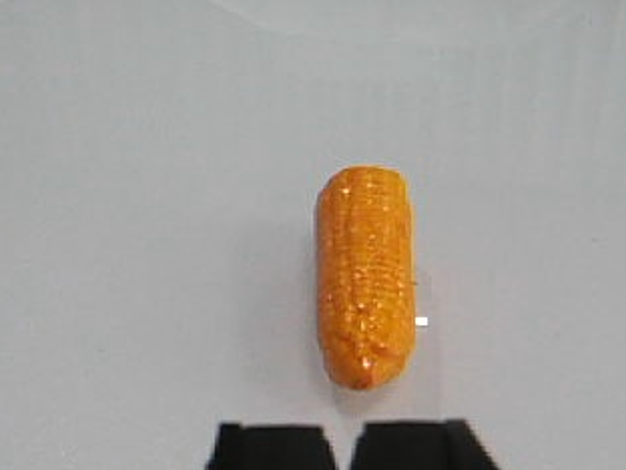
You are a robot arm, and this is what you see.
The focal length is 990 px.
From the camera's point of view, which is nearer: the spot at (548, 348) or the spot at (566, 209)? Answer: the spot at (548, 348)
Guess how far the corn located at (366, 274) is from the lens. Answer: 39 cm
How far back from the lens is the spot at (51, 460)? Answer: 36 cm
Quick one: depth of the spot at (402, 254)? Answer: 41 cm
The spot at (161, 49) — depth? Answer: 71 cm
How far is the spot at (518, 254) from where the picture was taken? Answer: 47 cm
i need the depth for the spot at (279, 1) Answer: 81 cm
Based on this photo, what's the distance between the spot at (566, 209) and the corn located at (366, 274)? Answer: 17 cm
